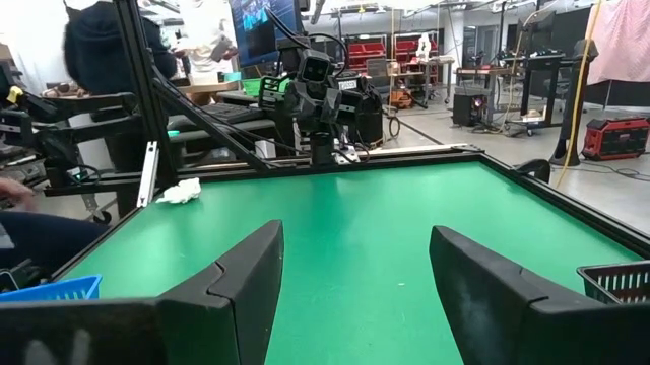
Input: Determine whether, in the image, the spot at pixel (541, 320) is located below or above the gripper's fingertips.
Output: Below
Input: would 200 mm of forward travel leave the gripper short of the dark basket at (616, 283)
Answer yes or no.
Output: No
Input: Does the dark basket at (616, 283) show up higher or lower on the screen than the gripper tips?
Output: Lower
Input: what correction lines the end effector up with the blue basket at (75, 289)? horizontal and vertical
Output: Left 263 mm; down 159 mm
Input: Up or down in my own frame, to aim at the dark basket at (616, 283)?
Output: Down
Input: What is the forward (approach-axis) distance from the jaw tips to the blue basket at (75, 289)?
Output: 172 mm
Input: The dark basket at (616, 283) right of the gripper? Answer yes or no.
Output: Yes
